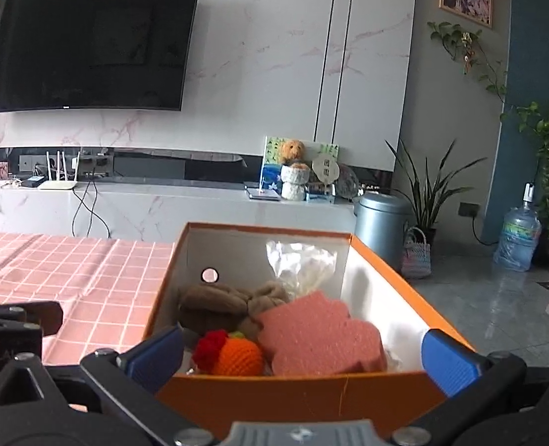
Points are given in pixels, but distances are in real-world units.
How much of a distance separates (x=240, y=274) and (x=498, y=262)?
227.7 centimetres

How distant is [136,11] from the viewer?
1519 mm

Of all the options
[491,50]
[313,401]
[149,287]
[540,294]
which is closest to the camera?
[313,401]

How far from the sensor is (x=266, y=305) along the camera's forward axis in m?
0.34

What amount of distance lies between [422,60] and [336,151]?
77.8 cm

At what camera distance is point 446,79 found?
6.351ft

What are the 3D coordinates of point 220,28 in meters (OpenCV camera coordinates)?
(-0.289, -0.991, 1.700)

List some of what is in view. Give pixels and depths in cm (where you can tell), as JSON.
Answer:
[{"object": "brown plush", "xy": [221, 303], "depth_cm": 32.2}, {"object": "water bottle", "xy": [518, 239]}, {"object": "clear plastic bag", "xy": [300, 263]}, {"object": "orange box", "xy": [300, 397], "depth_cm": 18.8}, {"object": "pink sponge", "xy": [325, 335], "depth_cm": 25.1}, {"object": "metal bin", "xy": [382, 226], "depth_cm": 158.2}]

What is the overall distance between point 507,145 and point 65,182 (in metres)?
2.63

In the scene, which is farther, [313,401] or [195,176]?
[195,176]

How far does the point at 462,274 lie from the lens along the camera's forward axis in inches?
74.00

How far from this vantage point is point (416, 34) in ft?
6.08

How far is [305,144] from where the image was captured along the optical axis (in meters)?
1.92

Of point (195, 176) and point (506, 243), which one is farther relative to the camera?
point (506, 243)

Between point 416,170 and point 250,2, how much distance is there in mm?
1321

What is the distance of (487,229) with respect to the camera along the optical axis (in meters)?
2.21

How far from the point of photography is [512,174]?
6.977ft

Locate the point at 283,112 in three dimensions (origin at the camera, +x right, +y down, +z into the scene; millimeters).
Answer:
(39, -571, 1859)
